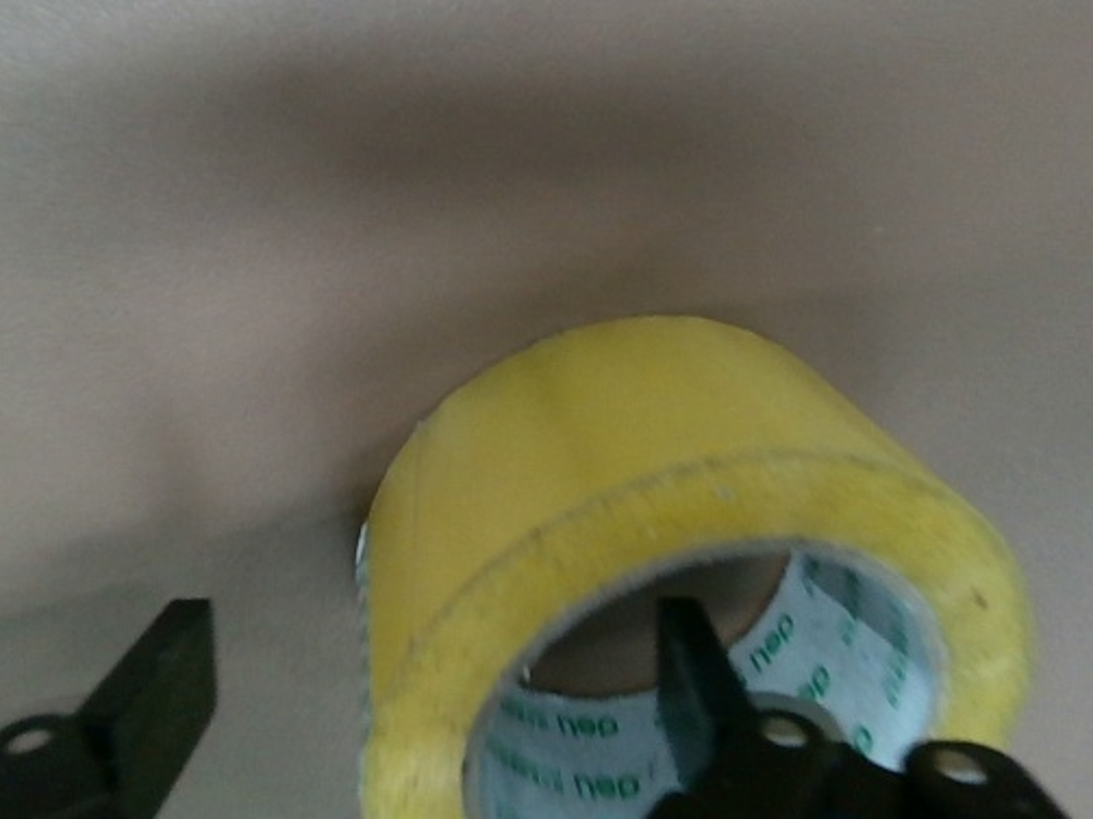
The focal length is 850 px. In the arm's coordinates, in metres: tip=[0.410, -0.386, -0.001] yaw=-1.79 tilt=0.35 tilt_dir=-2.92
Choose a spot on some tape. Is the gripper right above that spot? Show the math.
Tape: at (629, 450)
Spot straight below the gripper: (436, 625)
Gap right in the image ~ 0.027 m
Gap up in the image ~ 0.055 m
Image right, in the arm's axes = (cos(yaw), sin(yaw)) = (cos(-1.79), sin(-1.79)) = (-0.217, -0.976)
Image up, in the arm's axes = (-sin(yaw), cos(yaw)) = (0.976, -0.217)
Move = gap right * image right + gap up * image up = 0.027 * (-0.217, -0.976) + 0.055 * (0.976, -0.217) = (0.048, -0.038) m
New position = tip + move = (0.410, -0.386) + (0.048, -0.038) = (0.458, -0.424) m
Distance to move = sqrt(0.048**2 + (-0.038)**2) = 0.061 m
Lined up (within 0.02 m)? 0.061 >= 0.02, so no
